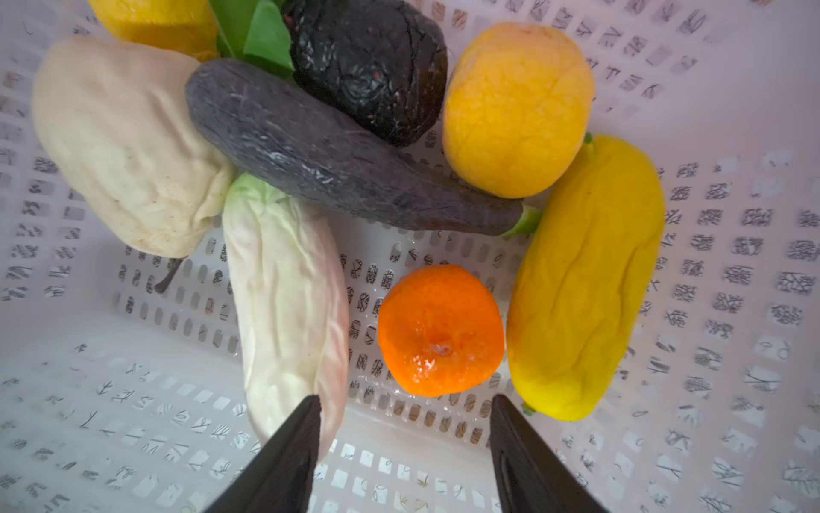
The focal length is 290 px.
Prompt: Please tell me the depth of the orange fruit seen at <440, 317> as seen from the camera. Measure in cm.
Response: 12.2 centimetres

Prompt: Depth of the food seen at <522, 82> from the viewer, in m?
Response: 0.102 metres

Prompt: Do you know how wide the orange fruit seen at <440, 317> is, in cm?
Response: 5.5 centimetres

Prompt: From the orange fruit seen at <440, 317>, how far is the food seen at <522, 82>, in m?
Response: 0.089 metres

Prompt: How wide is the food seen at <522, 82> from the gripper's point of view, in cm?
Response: 5.3 centimetres

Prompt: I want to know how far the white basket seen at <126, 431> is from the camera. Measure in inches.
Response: 5.1 inches

